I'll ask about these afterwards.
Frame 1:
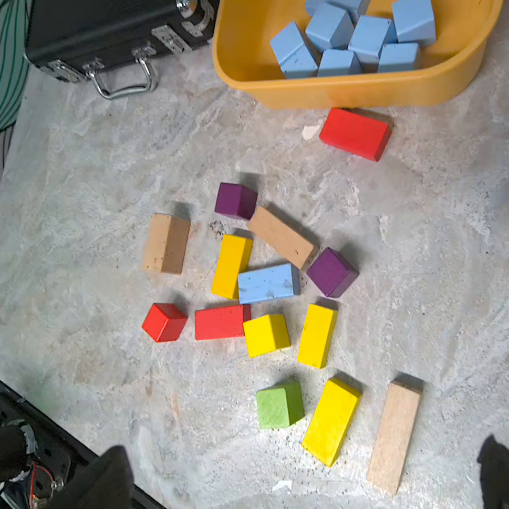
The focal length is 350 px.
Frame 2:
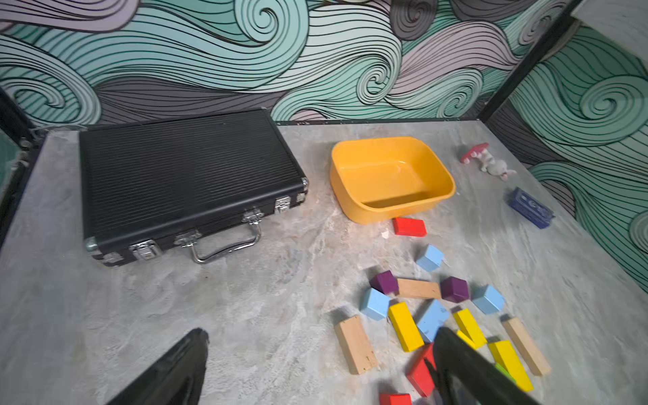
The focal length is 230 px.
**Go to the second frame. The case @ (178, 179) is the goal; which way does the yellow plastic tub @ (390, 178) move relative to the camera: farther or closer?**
closer

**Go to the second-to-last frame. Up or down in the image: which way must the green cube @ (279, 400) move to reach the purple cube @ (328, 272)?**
up

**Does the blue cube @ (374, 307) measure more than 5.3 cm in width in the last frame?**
no

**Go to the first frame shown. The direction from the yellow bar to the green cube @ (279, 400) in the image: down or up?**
down

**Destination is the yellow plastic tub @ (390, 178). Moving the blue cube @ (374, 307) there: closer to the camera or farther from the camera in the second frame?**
farther

